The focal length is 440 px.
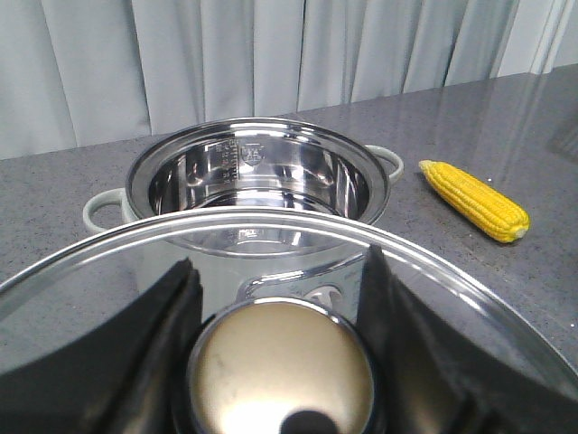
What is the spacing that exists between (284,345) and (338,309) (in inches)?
4.27

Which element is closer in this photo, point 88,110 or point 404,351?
point 404,351

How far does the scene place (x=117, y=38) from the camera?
65.4cm

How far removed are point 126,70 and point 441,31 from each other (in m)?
0.637

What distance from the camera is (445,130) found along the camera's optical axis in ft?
2.703

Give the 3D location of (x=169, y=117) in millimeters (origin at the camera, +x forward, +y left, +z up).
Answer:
(754, 204, 135)

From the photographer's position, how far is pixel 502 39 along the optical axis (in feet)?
3.406

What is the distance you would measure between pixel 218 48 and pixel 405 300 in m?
0.703

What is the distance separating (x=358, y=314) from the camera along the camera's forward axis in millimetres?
124

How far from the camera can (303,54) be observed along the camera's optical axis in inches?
32.12

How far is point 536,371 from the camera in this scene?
0.481 feet

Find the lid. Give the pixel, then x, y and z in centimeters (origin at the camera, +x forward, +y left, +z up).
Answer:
(470, 298), at (16.9, -6.8, -3.9)

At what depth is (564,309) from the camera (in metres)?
0.460

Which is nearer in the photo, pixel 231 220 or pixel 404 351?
pixel 404 351

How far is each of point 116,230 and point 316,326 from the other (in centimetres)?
11.3

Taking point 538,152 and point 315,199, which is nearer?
point 315,199

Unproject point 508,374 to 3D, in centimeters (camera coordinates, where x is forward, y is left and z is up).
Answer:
(7.3, -3.6, -2.9)

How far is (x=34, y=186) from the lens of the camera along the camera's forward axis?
2.010ft
